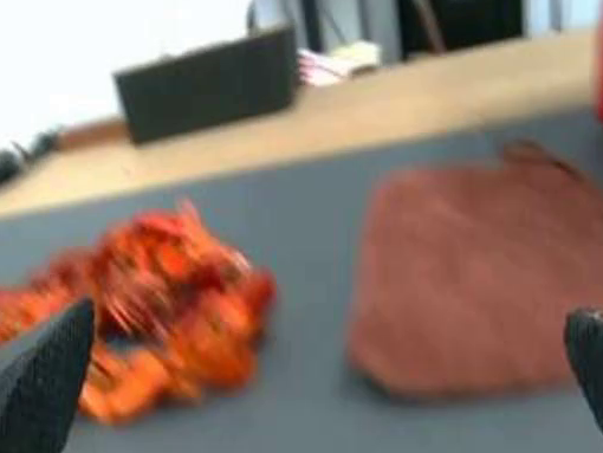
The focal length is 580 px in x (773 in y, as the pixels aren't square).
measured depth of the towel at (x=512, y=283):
11 inches
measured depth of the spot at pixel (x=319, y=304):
13 inches
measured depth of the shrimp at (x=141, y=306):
13 inches
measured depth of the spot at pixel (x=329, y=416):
10 inches
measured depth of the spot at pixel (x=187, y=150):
27 inches
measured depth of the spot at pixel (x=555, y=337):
10 inches
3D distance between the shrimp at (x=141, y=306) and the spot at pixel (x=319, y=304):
4 inches
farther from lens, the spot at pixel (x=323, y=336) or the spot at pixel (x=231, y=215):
the spot at pixel (x=231, y=215)
